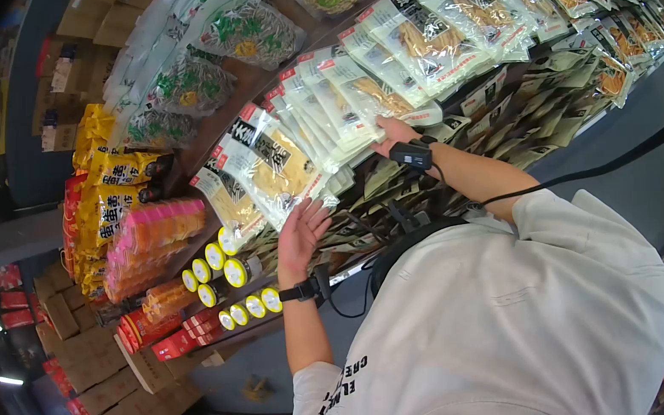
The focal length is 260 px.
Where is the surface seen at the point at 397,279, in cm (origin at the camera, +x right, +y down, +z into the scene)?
(9.5, 10.4, 36.2)

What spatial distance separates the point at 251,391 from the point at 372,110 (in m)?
2.613

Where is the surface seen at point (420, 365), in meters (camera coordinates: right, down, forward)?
(0.075, 0.136, 0.186)

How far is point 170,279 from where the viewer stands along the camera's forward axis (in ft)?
3.473

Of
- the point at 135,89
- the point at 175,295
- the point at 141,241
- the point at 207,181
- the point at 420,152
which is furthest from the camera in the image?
the point at 175,295

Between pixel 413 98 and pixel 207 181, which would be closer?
pixel 413 98

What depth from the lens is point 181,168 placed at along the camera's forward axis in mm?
740

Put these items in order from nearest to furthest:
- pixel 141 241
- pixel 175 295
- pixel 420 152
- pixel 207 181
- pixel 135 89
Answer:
pixel 420 152 < pixel 135 89 < pixel 141 241 < pixel 207 181 < pixel 175 295

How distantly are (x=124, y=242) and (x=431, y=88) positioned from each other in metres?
0.943

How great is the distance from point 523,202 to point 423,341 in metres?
0.222

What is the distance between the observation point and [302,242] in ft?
1.702

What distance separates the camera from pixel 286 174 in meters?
0.623

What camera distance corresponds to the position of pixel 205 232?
2.835 ft

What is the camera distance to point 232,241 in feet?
2.604

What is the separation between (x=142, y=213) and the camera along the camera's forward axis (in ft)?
1.965

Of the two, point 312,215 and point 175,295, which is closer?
point 312,215

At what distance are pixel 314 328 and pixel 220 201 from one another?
52.9cm

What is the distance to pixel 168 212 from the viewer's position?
26.94 inches

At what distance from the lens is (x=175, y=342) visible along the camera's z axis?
3.647 ft

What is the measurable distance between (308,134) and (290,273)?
0.312 metres

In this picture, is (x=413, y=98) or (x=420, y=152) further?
(x=413, y=98)

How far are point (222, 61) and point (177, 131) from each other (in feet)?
0.774

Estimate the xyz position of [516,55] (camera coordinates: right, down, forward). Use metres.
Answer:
(0.402, -0.351, 0.403)
